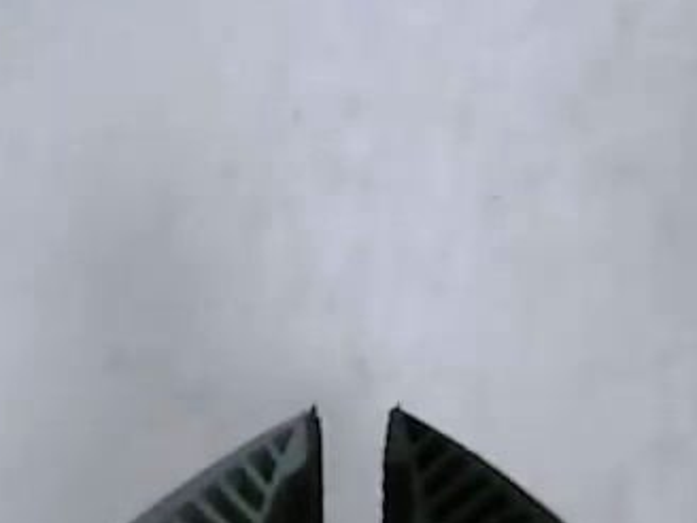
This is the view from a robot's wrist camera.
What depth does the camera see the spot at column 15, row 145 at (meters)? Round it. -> 0.24 m
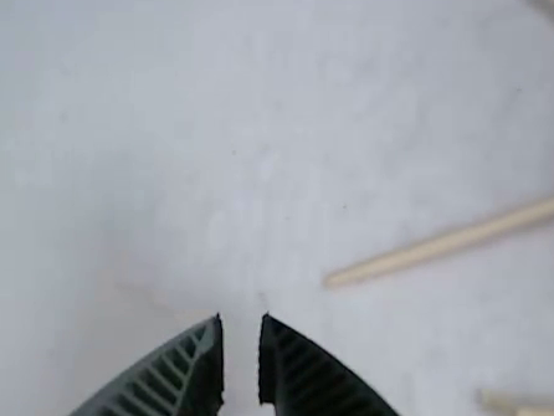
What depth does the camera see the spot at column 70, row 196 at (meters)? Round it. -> 0.23 m
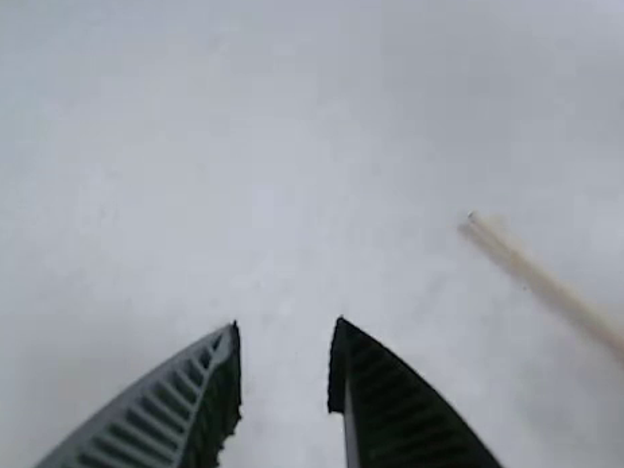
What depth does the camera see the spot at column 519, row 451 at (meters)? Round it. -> 0.20 m
